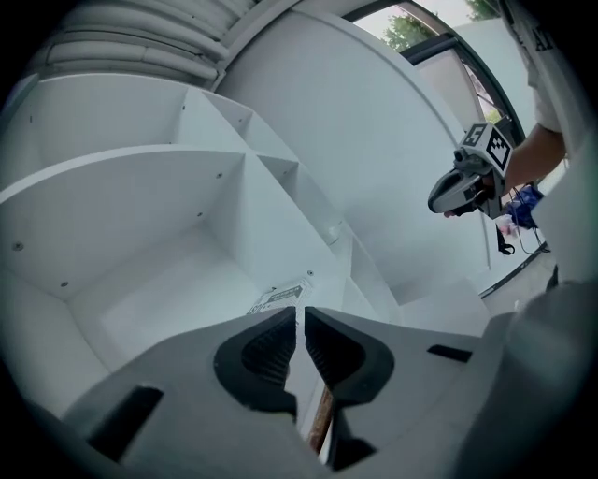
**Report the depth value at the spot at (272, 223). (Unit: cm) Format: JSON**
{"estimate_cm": 27.8}

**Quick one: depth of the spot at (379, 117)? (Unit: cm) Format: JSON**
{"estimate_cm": 55.9}

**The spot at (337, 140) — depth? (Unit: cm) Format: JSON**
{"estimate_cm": 68.2}

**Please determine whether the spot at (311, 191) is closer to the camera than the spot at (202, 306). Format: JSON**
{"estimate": false}

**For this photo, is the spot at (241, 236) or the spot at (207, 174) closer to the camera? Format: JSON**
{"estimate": "spot at (207, 174)"}

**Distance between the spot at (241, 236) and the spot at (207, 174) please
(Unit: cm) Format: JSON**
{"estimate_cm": 15.4}

